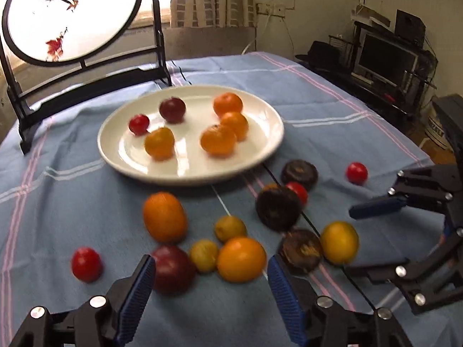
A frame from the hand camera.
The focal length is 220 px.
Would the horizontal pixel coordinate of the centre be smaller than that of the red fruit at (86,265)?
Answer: no
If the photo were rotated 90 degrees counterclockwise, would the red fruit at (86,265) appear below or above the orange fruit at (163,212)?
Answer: below
